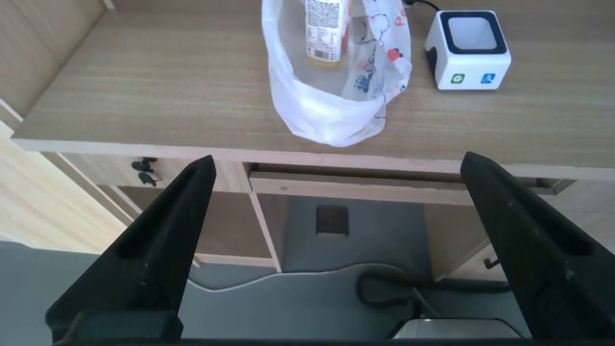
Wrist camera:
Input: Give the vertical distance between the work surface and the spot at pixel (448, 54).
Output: 0.054 meters
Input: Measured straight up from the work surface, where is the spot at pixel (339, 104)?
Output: 0.085 meters
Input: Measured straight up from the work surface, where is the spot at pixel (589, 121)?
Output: 0.000 meters
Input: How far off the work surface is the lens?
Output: 0.332 meters
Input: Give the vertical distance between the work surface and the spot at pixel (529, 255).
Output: 0.245 meters
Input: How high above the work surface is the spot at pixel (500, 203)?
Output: 0.241 meters
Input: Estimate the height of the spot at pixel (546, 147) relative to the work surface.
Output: 0.000 meters
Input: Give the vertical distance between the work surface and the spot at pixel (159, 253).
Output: 0.252 meters
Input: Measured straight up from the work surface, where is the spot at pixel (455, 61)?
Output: 0.050 meters
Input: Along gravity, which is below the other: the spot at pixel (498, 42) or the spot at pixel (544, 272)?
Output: The spot at pixel (498, 42)
